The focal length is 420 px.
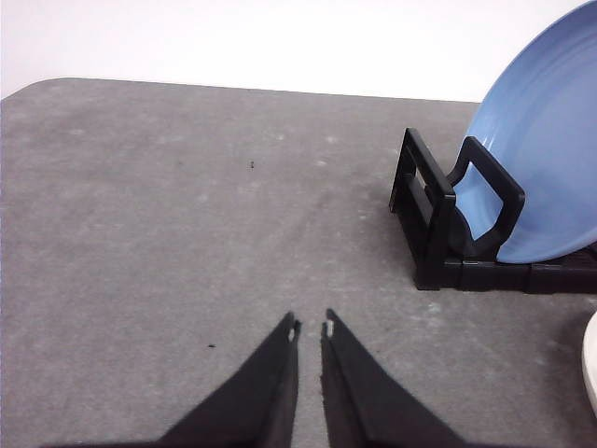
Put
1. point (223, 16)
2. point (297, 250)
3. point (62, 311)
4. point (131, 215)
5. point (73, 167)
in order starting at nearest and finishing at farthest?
1. point (62, 311)
2. point (297, 250)
3. point (131, 215)
4. point (73, 167)
5. point (223, 16)

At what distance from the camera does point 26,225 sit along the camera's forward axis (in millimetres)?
344

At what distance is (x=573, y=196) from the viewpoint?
0.974ft

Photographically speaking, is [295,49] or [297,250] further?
[295,49]

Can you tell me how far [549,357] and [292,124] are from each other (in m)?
0.42

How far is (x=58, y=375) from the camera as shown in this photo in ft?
0.76

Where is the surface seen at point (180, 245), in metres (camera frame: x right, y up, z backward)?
(-0.103, -0.017, -0.336)

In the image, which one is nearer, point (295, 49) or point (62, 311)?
point (62, 311)

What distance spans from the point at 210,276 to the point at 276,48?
480mm

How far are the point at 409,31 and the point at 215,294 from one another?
1.797 ft

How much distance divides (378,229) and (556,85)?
0.19 m

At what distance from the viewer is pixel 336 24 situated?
0.65 metres

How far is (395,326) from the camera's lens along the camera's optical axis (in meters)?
0.28

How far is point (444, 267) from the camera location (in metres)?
0.30

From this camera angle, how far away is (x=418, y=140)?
35.2cm

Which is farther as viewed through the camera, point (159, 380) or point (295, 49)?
point (295, 49)

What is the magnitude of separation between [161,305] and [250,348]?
0.07m

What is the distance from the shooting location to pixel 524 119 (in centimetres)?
37.1

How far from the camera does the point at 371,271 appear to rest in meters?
0.33

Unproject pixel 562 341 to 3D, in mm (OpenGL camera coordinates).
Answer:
(165, -77, -278)

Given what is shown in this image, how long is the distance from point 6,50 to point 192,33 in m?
0.30

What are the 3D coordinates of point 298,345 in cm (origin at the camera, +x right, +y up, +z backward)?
(-0.7, -7.5, -25.9)

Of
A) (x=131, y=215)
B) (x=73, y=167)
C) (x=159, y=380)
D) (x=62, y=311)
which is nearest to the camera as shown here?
(x=159, y=380)
